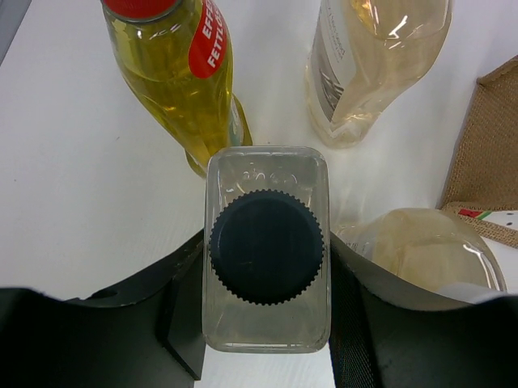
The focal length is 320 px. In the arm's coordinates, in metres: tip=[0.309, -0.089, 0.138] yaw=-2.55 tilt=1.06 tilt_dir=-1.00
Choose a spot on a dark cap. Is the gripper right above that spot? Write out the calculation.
Dark cap: pixel (267, 240)
Going straight down, the gripper lands at: (265, 235)
Gap right in the image ≈ 0.000 m
Gap up in the image ≈ -0.005 m
Image right, in the arm's axes = (cos(yaw), sin(yaw)) = (cos(-2.55), sin(-2.55)) = (-0.830, -0.558)
Image up, in the arm's axes = (-sin(yaw), cos(yaw)) = (0.558, -0.830)
Move = gap right · image right + gap up · image up = 0.000 · (-0.830, -0.558) + (-0.005) · (0.558, -0.830) = (-0.003, 0.004) m
New position = tip + move = (0.309, -0.089) + (-0.003, 0.004) = (0.306, -0.085) m
Distance to move = √((-0.003)² + 0.004²) = 0.005 m
Lined up (within 0.02 m)? 0.005 < 0.02, so yes
